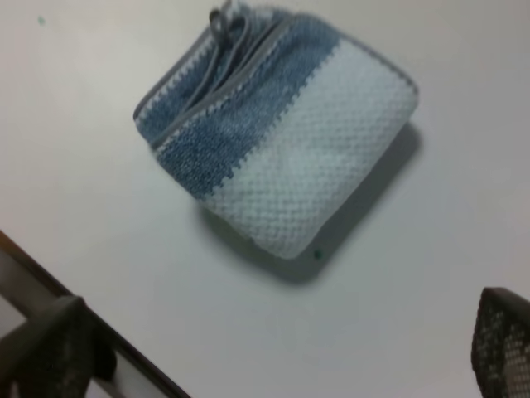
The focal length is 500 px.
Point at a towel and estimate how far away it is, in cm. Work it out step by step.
Location: (277, 124)
Endpoints: (202, 204), (338, 30)
Apparent span = sqrt((338 - 202)**2 + (204 - 30)**2) = 221 px
Actual span ~ 17.6 cm
Distance from the camera = focal length * actual span / apparent span = 500 * 17.6 / 221 = 39.8 cm
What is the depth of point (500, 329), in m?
0.11
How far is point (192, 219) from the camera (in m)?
0.44
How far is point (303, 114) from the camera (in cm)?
37.9
